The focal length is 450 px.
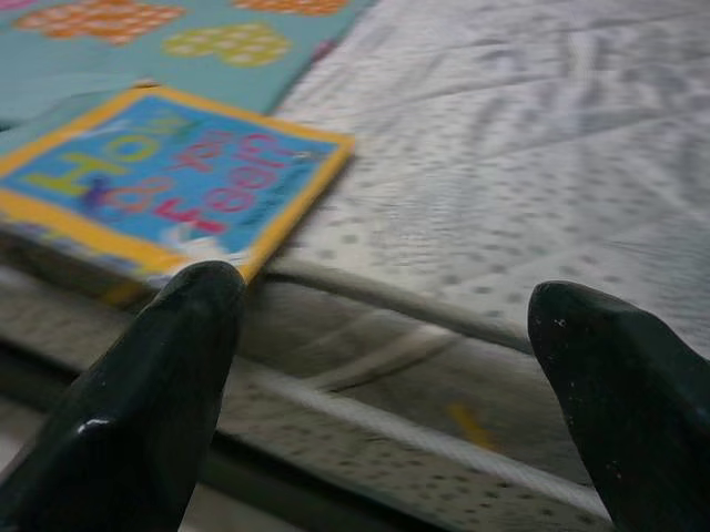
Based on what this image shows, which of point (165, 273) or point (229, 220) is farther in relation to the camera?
point (229, 220)

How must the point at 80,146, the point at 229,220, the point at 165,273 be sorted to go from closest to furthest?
the point at 165,273, the point at 229,220, the point at 80,146

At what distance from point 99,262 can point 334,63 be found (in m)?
0.299

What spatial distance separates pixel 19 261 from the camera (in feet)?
0.890

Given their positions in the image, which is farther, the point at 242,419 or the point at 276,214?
the point at 242,419

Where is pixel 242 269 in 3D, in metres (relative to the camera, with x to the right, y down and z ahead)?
(-0.057, 0.002, 0.219)

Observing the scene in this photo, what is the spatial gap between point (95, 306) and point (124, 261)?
0.072 m

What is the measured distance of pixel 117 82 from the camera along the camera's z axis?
1.162 feet

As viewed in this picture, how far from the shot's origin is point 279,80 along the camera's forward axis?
0.387 metres

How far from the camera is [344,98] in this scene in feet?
1.232

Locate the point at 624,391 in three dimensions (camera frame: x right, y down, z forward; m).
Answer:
(0.041, 0.019, 0.069)

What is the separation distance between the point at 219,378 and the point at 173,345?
22 millimetres

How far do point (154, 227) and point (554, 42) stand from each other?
1.516ft

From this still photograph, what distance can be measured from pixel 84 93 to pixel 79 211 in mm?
149

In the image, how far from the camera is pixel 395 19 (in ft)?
1.704

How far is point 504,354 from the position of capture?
0.688ft

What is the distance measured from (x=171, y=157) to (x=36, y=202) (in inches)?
3.04

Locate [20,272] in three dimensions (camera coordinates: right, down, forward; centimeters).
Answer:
(-20.9, 0.4, 27.7)

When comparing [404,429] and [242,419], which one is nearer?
[404,429]

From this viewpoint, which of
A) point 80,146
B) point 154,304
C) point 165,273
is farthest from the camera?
point 80,146

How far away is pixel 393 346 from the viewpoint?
0.222 meters

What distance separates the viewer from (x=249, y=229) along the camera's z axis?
0.240 metres

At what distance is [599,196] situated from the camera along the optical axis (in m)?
0.290
